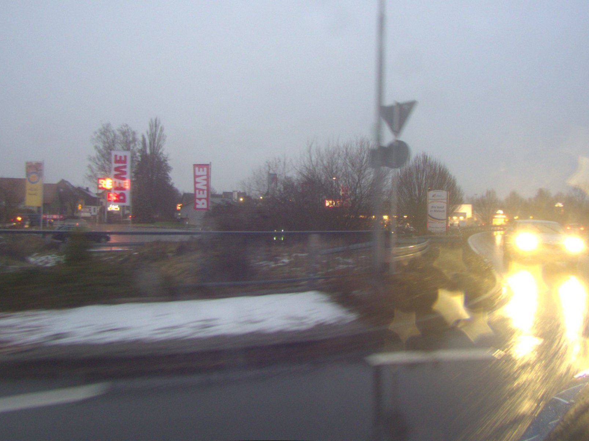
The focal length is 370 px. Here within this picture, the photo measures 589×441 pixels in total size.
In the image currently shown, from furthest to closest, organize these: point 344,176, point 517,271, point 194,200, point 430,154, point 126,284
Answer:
point 430,154, point 194,200, point 344,176, point 126,284, point 517,271

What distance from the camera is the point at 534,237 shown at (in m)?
13.3

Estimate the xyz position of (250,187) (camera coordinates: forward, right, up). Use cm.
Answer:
(2129, -261, 189)

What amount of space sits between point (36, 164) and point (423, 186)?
35.1 metres

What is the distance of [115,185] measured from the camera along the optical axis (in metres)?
26.7

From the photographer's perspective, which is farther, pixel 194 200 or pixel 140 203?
pixel 140 203

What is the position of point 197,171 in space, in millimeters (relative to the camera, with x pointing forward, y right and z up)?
(31777, -8561, 4207)

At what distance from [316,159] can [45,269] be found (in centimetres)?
1742

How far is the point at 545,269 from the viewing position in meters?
13.1

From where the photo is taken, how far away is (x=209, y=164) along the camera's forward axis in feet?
105

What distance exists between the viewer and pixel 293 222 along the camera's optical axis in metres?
23.0

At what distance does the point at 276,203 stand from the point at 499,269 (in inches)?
529

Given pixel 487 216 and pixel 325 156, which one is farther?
pixel 487 216

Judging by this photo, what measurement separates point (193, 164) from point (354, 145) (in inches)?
549

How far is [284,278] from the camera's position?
1060 cm

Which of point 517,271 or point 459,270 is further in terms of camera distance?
point 517,271

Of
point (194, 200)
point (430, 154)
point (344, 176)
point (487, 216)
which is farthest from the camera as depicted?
point (487, 216)

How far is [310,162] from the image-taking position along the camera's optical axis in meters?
21.2

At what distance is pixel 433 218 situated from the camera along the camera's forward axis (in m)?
21.8

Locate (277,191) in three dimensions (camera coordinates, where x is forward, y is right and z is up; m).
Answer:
(19.83, -0.93, 1.51)

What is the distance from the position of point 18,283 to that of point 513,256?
586 inches

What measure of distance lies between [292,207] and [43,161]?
26124mm

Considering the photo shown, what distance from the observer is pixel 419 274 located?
6718 millimetres
